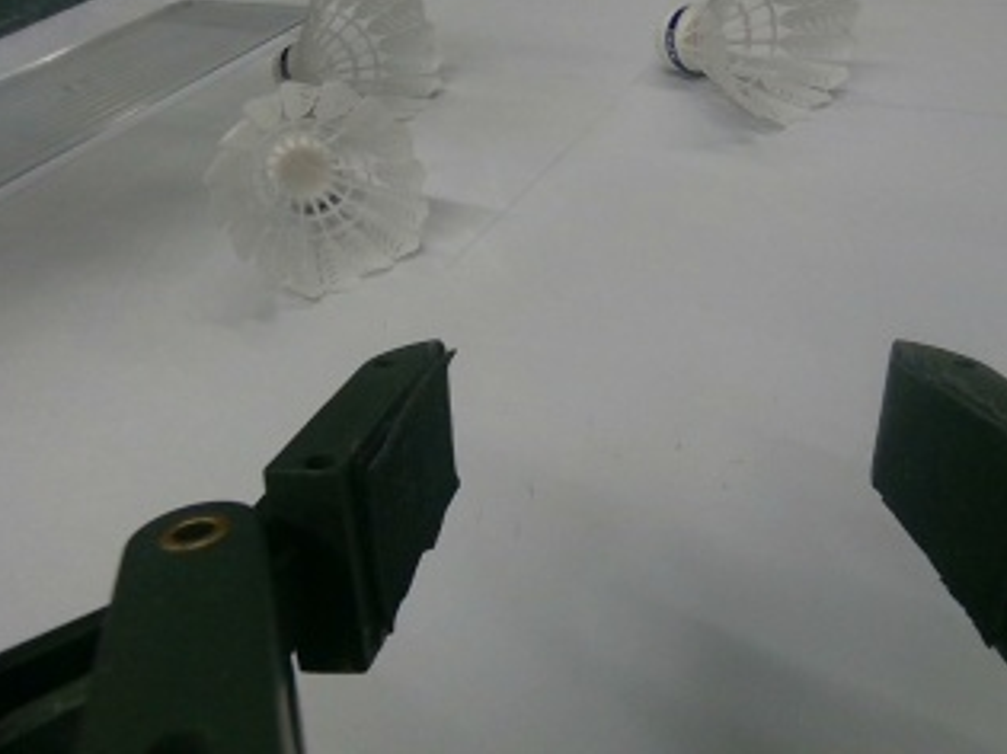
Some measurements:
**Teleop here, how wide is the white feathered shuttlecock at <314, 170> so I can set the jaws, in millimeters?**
About 61 millimeters.

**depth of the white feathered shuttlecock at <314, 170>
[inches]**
About 8 inches.

